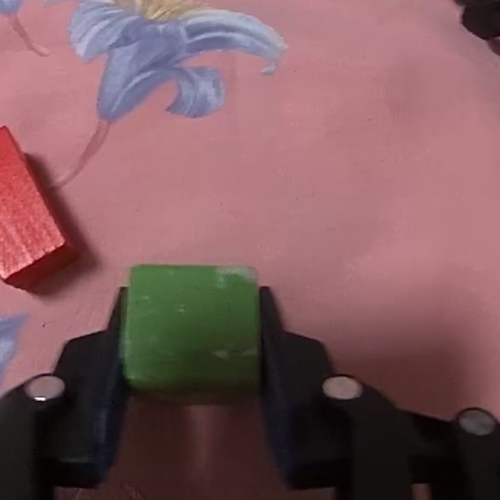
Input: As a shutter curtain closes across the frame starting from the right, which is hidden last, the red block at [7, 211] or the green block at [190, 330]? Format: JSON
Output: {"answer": "the red block"}
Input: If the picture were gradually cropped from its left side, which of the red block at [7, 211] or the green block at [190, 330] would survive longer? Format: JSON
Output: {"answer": "the green block"}
